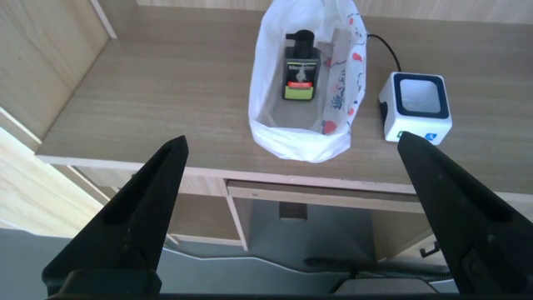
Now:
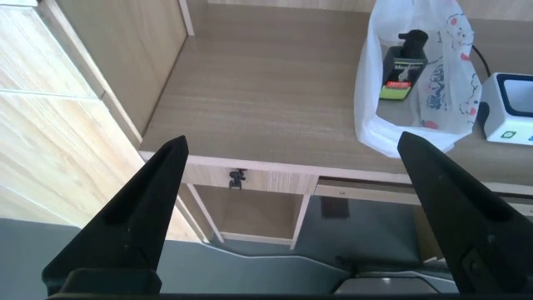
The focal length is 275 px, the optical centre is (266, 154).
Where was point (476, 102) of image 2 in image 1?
[356, 103]
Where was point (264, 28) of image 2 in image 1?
[188, 30]
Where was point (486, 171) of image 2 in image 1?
[382, 171]
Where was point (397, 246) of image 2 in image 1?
[352, 246]
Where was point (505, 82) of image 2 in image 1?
[402, 81]
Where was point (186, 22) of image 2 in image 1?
[105, 25]
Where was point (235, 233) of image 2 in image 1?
[185, 235]
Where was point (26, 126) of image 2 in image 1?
out of view
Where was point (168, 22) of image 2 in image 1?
[77, 26]
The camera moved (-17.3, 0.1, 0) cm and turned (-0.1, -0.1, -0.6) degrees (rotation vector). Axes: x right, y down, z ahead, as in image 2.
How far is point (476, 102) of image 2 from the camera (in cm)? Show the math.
Match in image 1: (356, 103)
Lens distortion: small
Corrected for the turn = (356, 103) rotated by (0.1, 0.1, 0.6) degrees = (357, 103)
Shift in x = 357 - 476 = -119 px
Pixels from centre = 357 - 266 = 91 px
Depth = (focal length * move right - pixels from centre * move ahead) / shift = (275 * (-17.3) - 91 * 0) / (-119) = (-4757.5 - 0) / (-119) = -4757.5 / (-119) = 40.0 cm
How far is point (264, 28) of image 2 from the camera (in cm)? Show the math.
Match in image 1: (188, 30)
Lens distortion: small
Corrected for the turn = (188, 30) rotated by (0.1, 0.1, 0.6) degrees = (190, 29)
Shift in x = 190 - 264 = -74 px
Pixels from centre = 190 - 266 = -76 px
Depth = (focal length * move right - pixels from centre * move ahead) / shift = (275 * (-17.3) - (-76) * 0) / (-74) = (-4757.5 - 0) / (-74) = -4757.5 / (-74) = 64.3 cm
